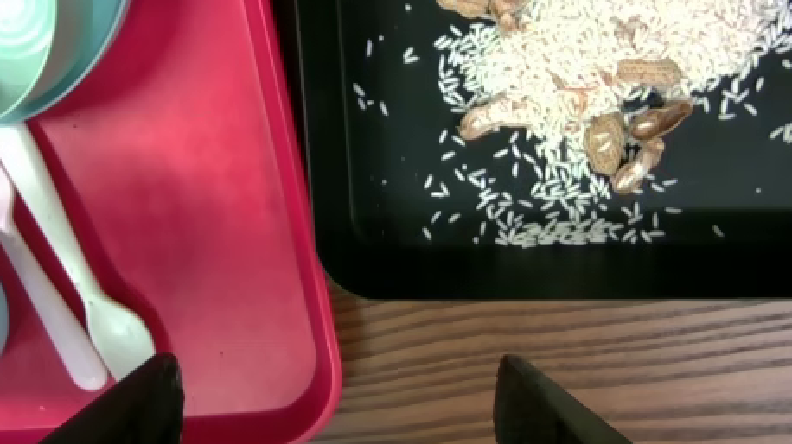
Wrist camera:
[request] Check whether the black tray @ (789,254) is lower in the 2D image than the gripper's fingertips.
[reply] no
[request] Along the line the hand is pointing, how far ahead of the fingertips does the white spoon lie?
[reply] roughly 15.7 centimeters
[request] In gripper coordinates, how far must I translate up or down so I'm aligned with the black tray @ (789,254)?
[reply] 5.6 centimeters down
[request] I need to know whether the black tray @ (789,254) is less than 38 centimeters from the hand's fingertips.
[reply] yes
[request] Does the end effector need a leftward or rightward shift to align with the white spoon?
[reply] left
